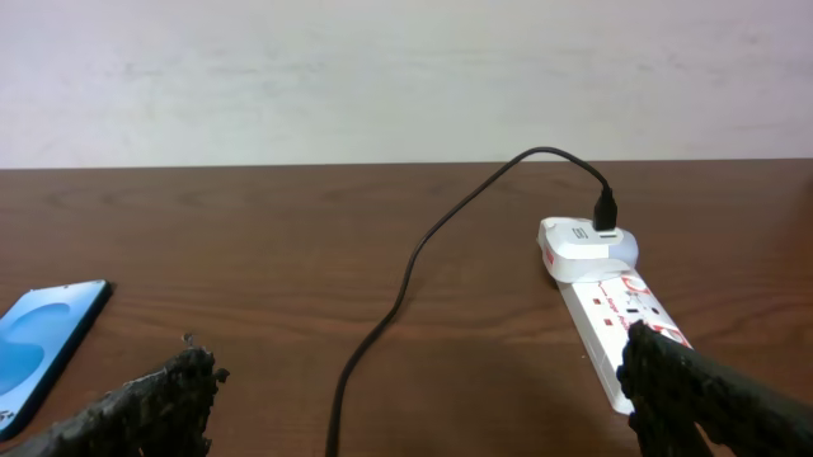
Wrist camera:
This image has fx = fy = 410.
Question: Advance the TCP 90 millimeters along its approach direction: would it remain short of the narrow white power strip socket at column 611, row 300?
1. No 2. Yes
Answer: 2

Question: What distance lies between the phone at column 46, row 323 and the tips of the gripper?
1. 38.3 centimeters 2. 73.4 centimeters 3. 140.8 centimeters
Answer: 1

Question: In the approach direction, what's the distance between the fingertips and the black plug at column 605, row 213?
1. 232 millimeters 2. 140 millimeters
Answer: 1

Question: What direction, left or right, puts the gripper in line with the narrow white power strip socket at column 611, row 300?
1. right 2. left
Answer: 1

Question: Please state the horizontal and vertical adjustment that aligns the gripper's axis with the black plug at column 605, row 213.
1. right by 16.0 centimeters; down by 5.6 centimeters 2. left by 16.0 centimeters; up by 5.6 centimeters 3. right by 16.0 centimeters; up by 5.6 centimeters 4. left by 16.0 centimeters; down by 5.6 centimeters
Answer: 1

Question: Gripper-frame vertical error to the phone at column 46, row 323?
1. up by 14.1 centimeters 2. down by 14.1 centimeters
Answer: 2

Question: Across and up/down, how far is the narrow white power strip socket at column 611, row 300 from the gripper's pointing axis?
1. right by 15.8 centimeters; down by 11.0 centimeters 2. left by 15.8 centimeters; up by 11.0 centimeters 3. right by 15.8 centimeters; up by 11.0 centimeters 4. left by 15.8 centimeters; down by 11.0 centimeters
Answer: 1

